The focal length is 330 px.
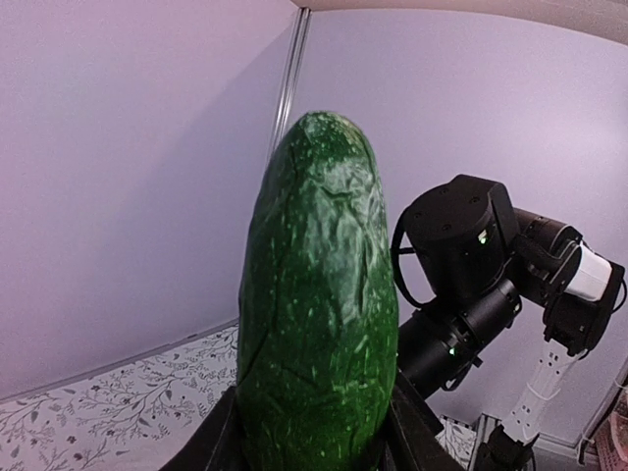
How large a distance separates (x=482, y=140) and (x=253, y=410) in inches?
28.68

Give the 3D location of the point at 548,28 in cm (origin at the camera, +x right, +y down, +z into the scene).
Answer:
(53.0, -45.2, 52.1)

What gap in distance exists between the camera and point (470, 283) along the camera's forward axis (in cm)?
18.9

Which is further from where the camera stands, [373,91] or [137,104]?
[373,91]

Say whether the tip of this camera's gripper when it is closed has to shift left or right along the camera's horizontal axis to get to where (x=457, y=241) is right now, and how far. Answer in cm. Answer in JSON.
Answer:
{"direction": "right", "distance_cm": 8.0}

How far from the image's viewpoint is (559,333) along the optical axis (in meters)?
0.371

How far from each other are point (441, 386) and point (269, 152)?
0.805 m

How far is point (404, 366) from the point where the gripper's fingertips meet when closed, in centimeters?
13.4

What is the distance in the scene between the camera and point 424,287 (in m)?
0.738

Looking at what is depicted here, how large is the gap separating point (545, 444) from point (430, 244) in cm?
78.9

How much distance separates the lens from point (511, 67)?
58.3 centimetres

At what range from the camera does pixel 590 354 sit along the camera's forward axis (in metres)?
0.527

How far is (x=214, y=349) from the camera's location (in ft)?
2.559

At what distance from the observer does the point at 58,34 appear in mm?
365

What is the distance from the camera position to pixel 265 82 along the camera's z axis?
0.811 meters

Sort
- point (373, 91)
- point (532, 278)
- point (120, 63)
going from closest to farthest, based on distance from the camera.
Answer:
point (532, 278)
point (120, 63)
point (373, 91)

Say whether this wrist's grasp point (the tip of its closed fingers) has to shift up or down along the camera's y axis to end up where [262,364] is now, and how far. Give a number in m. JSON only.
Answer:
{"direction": "up", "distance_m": 0.022}

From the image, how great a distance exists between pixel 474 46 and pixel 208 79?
0.605 m

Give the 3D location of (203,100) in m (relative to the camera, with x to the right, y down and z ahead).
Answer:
(-0.235, -0.286, 0.670)

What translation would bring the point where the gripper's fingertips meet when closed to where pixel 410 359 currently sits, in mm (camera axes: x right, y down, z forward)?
(67, 34, 114)

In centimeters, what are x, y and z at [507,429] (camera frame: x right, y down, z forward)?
(32.7, 32.8, 42.1)

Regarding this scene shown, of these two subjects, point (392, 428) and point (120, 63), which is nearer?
point (392, 428)

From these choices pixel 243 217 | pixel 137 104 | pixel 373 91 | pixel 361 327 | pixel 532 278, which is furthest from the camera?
pixel 243 217

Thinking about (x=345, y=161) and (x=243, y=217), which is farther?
(x=243, y=217)

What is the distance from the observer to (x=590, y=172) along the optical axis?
1.715 feet

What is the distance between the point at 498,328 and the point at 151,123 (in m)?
0.648

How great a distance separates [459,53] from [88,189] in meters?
0.821
